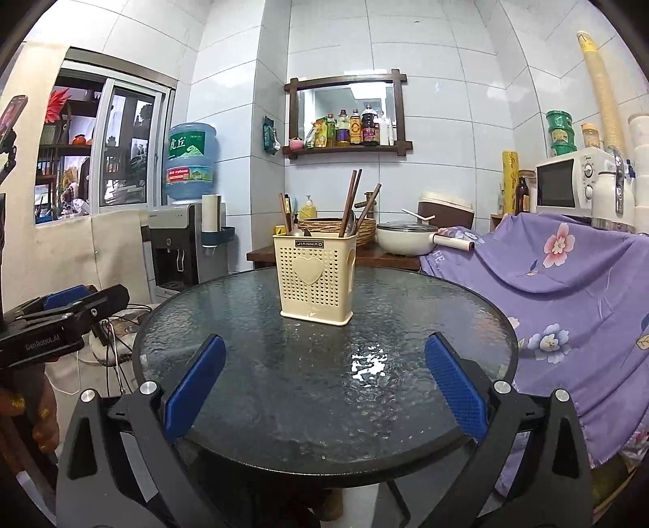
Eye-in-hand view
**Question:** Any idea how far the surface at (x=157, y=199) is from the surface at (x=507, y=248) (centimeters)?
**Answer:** Approx. 175.4 cm.

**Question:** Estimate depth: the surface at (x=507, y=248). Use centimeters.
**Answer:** Approx. 83.8 cm.

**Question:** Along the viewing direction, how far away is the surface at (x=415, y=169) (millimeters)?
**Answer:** Approx. 1322 mm.

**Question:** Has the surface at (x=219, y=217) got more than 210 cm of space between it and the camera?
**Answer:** Nope.

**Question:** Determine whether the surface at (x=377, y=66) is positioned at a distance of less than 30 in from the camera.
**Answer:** Nope.

